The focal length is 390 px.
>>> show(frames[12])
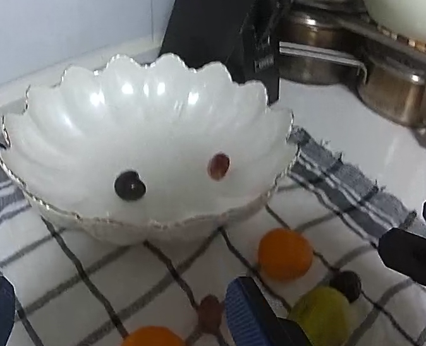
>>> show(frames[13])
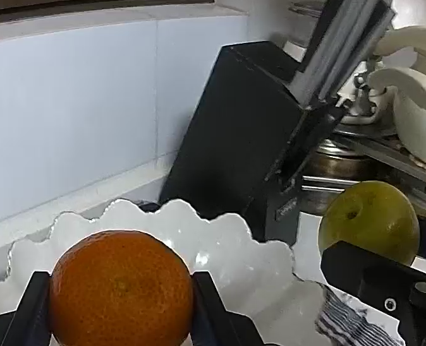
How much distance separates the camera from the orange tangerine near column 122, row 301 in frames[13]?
around 95mm
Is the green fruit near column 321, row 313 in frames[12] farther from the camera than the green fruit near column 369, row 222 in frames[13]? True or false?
true
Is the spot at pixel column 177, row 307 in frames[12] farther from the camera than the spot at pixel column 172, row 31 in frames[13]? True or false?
false
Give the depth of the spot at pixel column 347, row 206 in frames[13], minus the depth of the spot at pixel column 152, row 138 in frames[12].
-273mm
